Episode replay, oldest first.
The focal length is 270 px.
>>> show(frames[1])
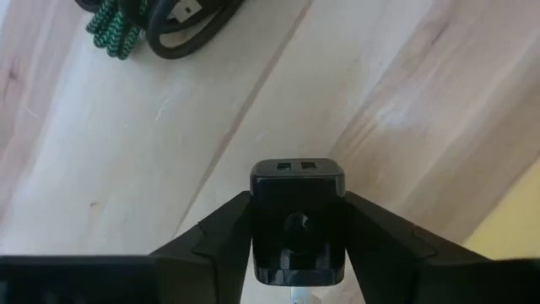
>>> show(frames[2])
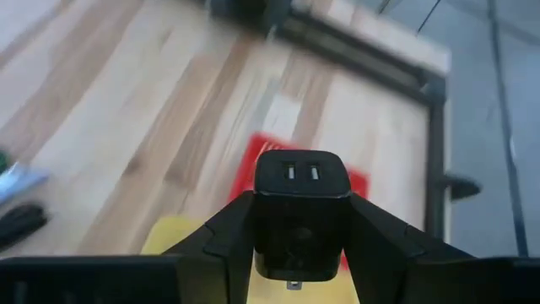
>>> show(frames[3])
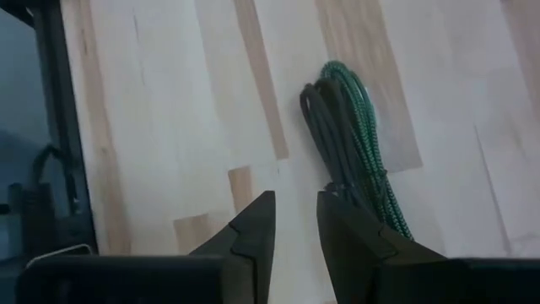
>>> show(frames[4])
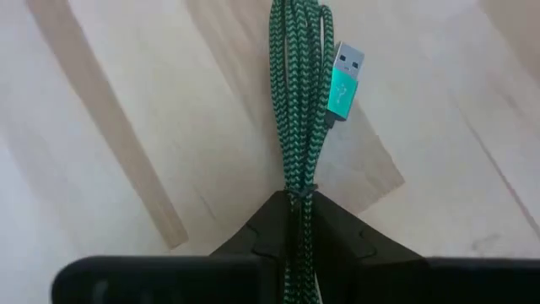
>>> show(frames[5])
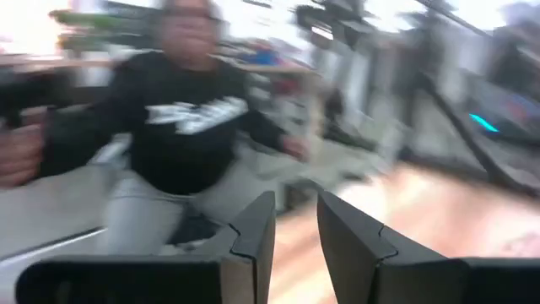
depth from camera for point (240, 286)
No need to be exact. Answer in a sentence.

The scene depth at point (240, 286) is 45 millimetres.

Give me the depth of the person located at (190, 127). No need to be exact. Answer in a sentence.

The person located at (190, 127) appears at a camera distance of 622 millimetres.

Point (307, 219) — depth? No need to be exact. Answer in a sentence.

Point (307, 219) appears at a camera distance of 472 millimetres.

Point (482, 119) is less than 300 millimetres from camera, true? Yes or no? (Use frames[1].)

yes

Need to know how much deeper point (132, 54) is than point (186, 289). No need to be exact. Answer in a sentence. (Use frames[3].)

Depth-wise, point (132, 54) exceeds point (186, 289) by 169 millimetres.

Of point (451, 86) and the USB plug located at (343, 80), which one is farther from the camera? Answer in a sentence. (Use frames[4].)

Looking at the USB plug located at (343, 80) and point (451, 86), the one further back is point (451, 86).

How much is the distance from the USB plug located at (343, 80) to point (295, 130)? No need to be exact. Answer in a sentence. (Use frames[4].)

The distance from the USB plug located at (343, 80) to point (295, 130) is 28 millimetres.

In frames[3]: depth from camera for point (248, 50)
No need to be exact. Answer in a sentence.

The camera sees point (248, 50) at a depth of 204 millimetres.

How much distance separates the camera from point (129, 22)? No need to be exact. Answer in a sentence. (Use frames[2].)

Seen from the camera, point (129, 22) lies at a depth of 390 millimetres.

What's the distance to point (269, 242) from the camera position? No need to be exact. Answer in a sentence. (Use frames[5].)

The camera sees point (269, 242) at a depth of 80 millimetres.

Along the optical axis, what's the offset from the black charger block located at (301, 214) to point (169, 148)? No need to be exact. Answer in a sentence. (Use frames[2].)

The offset in depth of point (169, 148) relative to the black charger block located at (301, 214) is 248 millimetres.

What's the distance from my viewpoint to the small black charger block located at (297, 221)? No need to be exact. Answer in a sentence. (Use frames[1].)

The distance from the camera to the small black charger block located at (297, 221) is 91 millimetres.

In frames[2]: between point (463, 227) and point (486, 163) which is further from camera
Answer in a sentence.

Comparing point (463, 227) with point (486, 163), the object at greater depth is point (486, 163).

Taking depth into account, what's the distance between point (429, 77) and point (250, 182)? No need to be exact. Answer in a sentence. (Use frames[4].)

The vector from point (429, 77) to point (250, 182) has a length of 95 millimetres.

